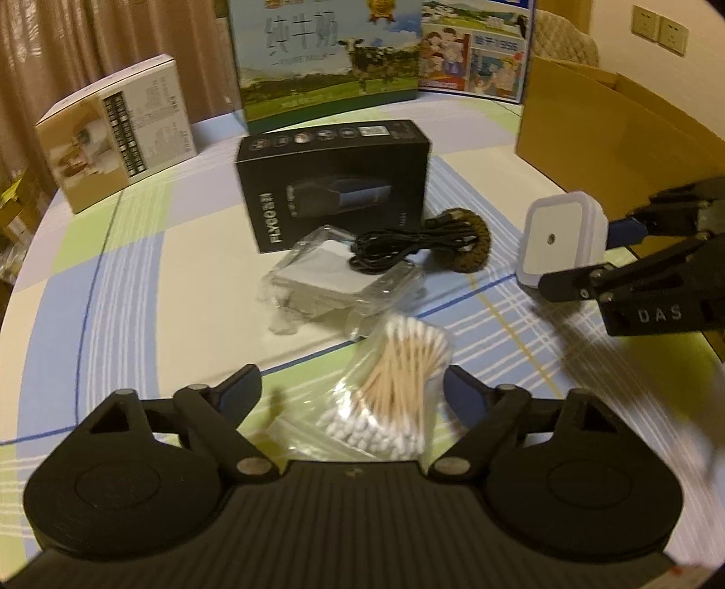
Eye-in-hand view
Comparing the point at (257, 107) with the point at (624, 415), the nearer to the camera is the point at (624, 415).
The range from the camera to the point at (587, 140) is 25cm.
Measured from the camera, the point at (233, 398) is 11cm away.
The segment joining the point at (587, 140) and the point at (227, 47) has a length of 41cm.
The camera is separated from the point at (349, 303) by 17cm.
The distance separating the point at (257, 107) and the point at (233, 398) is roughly 38cm.
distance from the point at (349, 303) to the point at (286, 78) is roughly 35cm
